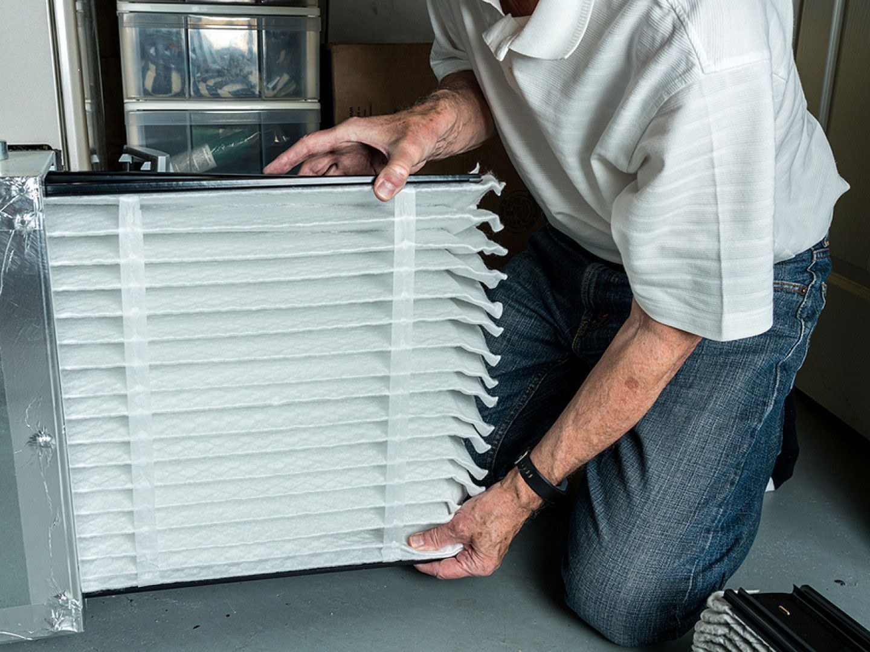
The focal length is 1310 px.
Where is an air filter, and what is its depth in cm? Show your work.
Pixel: (267, 372)
Edge pixels: (69, 438), (500, 278)
Size in pixels = √((500 − 69)² + (438 − 278)²) = 460 px
Physical size ≈ 42.7 cm
Depth = focal length × physical size / size in pixels = 1310 × 42.7 / 460 = 121.6 cm
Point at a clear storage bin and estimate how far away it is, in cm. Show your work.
Pixel: (221, 136)
Edge pixels: (127, 137), (316, 128)
Size in pixels = √((316 − 127)² + (137 − 128)²) = 189 px
Physical size ≈ 27.2 cm
Depth = focal length × physical size / size in pixels = 1310 × 27.2 / 189 = 188.5 cm
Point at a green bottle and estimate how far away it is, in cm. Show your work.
Pixel: (217, 151)
Edge pixels: (172, 168), (259, 136)
Size in pixels = √((259 − 172)² + (168 − 136)²) = 93 px
Physical size ≈ 13.3 cm
Depth = focal length × physical size / size in pixels = 1310 × 13.3 / 93 = 187.3 cm
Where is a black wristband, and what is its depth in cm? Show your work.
Pixel: (539, 481)
Edge pixels: (517, 460), (560, 498)
Size in pixels = √((560 − 517)² + (498 − 460)²) = 57 px
Physical size ≈ 6.0 cm
Depth = focal length × physical size / size in pixels = 1310 × 6.0 / 57 = 137.9 cm
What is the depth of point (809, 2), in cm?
192.5
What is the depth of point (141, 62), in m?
1.822
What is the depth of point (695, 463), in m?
1.387
